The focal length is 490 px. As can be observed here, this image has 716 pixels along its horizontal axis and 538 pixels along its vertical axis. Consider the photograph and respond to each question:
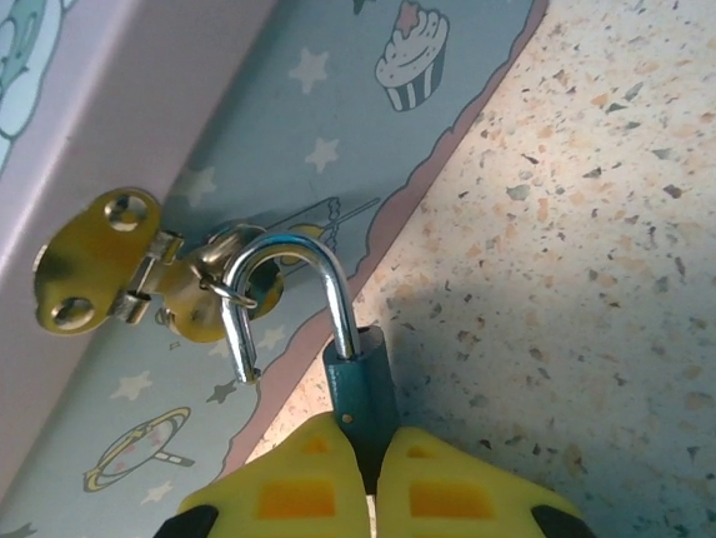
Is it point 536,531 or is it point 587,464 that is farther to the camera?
point 587,464

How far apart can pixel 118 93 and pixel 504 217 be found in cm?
7.4

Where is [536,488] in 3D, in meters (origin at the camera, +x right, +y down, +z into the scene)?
(0.025, 0.031, 0.067)

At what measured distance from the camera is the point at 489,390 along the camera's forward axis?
0.10 metres

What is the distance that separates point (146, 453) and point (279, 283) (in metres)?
0.04

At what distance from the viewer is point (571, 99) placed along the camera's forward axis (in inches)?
3.83

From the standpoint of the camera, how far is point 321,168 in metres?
0.09

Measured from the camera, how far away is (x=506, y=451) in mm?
93

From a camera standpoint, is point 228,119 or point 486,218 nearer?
point 228,119

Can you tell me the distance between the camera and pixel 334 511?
0.06 m

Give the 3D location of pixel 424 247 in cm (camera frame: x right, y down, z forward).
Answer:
(1.5, -0.5, 11.0)

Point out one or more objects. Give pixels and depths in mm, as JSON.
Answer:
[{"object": "silvery shackle", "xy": [288, 252], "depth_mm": 81}, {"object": "gold hasp", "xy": [103, 260], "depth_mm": 65}, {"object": "pale blue tin", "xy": [153, 116], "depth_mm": 59}, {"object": "padlock", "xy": [356, 384], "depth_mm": 84}]

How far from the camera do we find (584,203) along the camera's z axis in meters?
0.09

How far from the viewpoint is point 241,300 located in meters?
0.08

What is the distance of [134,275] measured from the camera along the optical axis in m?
0.07

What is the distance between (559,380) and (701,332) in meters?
0.02

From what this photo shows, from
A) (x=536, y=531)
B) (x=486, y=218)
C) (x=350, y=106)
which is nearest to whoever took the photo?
(x=536, y=531)
